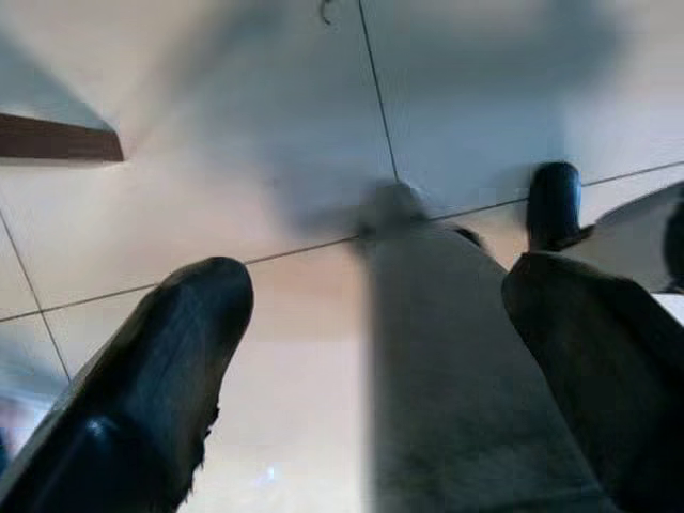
- How much distance separates the camera from pixel (403, 89)? (Unit: cm)
- Approximately 56.2 cm.
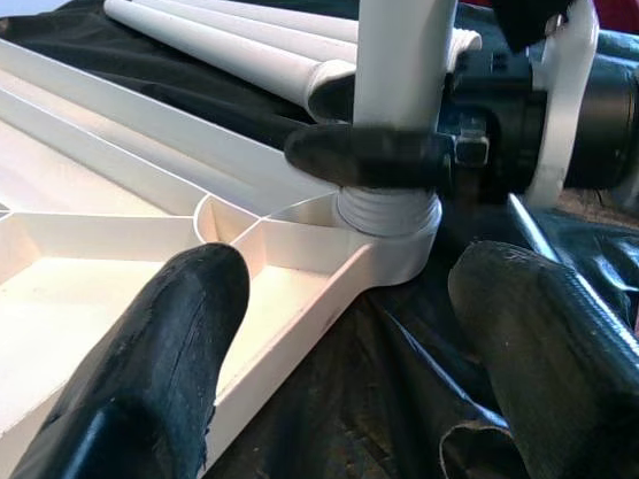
- How much distance separates the camera from pixel (545, 182)? (Unit: cm)
- Approximately 17.1 cm.
